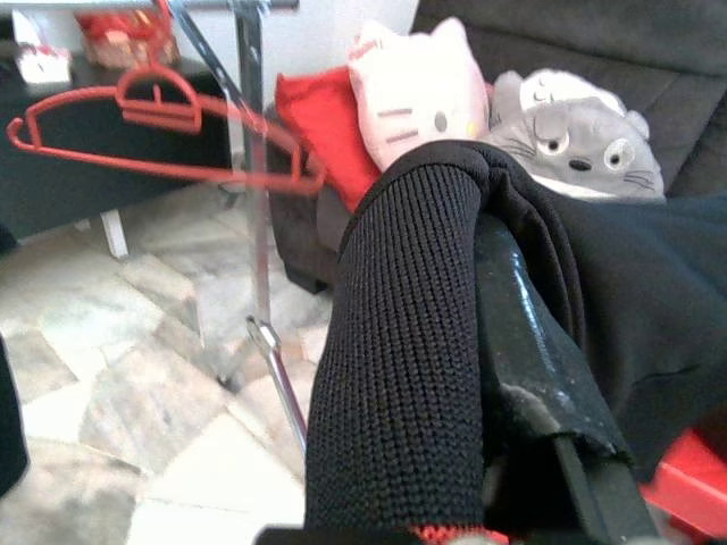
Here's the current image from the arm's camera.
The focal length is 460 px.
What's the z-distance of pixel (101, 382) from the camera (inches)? about 42 inches
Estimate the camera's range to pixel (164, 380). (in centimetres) about 109 centimetres
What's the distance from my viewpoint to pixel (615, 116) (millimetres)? about 895 millimetres
